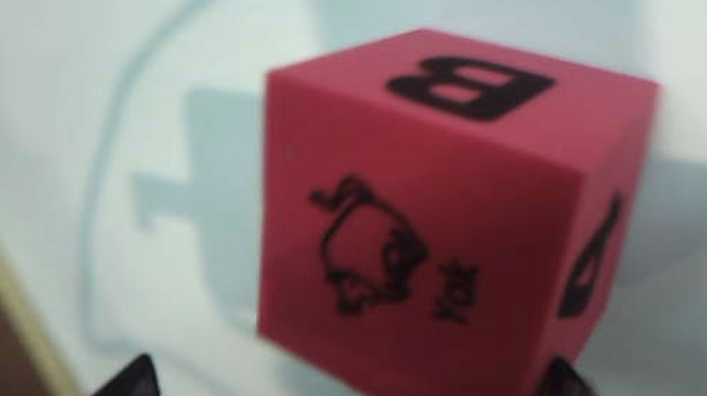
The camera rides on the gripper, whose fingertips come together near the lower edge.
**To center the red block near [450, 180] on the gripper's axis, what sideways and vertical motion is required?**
right by 1.4cm, up by 3.0cm

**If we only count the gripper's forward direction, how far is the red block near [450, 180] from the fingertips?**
0.7cm

